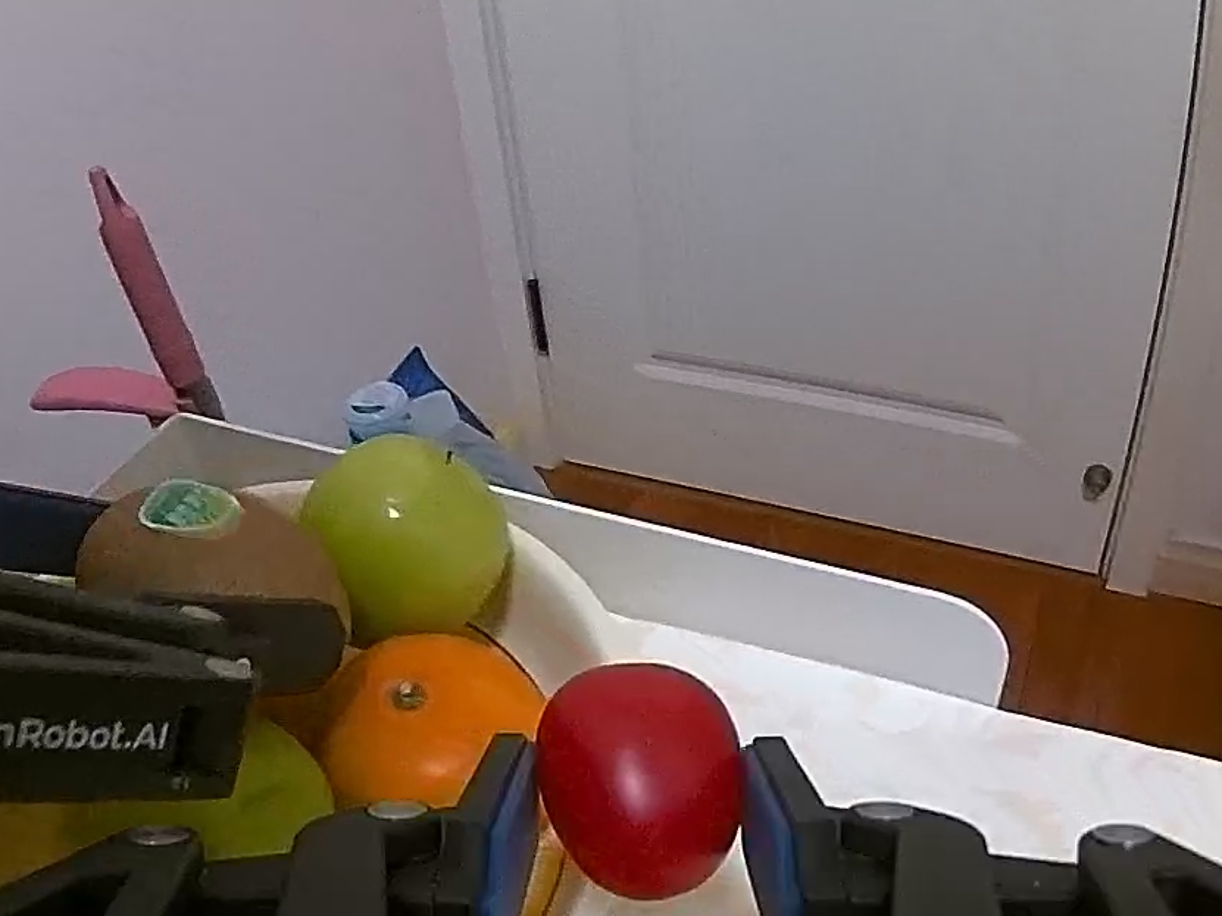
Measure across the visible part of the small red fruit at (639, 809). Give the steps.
Physical span ≈ 2.9 cm
Endpoints: (639, 663), (639, 899)
Apparent span = 899 − 663 = 236 px
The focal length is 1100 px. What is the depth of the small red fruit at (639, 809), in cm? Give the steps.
Distance from the camera = focal length × physical span / apparent span = 1100 × 2.9 / 236 = 13.5 cm
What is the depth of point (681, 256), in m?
1.234
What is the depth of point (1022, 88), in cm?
93.9
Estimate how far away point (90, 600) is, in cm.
13.2
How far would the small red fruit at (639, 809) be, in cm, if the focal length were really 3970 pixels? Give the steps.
Distance from the camera = focal length × physical span / apparent span = 3970 × 2.9 / 236 = 48.8 cm
